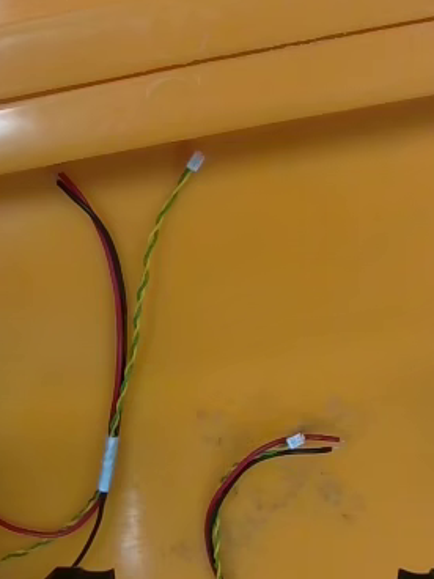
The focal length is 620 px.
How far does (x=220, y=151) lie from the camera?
0.20m

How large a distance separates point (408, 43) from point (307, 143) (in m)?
0.07

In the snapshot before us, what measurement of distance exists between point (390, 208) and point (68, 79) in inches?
4.49

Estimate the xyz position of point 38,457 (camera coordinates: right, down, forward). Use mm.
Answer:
(-69, 65, 245)

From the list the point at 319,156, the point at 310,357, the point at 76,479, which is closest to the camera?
the point at 319,156

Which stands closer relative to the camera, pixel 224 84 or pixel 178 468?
pixel 224 84

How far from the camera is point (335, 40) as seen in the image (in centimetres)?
12.9

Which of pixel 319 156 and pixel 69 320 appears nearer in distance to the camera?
pixel 319 156

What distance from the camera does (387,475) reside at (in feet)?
0.77

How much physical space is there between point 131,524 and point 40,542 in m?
0.04

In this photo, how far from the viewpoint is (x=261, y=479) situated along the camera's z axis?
0.24 meters

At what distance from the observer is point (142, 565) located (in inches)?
10.14

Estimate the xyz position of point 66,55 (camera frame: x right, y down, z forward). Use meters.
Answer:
(-0.032, -0.050, 0.136)

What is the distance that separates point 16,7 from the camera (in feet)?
0.64

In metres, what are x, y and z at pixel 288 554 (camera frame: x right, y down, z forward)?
(0.029, 0.107, 0.250)

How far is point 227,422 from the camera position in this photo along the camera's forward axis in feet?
0.77

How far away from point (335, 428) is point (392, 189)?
9.1cm

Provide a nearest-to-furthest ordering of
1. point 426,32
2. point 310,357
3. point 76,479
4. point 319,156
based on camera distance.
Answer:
point 426,32 → point 319,156 → point 310,357 → point 76,479

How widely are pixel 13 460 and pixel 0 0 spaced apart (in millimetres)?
164

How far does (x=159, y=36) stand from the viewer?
0.434ft

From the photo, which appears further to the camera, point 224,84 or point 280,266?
point 280,266

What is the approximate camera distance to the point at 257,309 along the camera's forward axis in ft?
0.72

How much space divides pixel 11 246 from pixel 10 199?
0.65 inches
